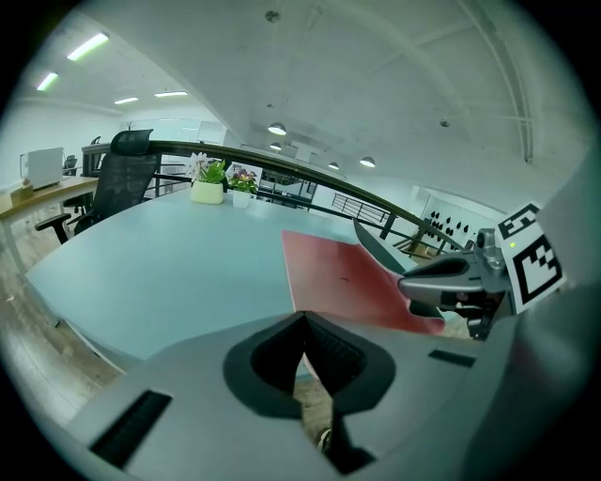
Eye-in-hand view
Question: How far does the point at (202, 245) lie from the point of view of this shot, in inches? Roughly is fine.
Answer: 10 in

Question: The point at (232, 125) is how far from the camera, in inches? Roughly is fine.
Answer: 134 in

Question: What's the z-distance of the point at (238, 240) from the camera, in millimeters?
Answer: 306 mm

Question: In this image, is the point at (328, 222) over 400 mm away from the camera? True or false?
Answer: True

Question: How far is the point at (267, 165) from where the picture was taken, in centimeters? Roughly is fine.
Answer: 79 cm

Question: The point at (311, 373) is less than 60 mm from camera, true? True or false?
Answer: False

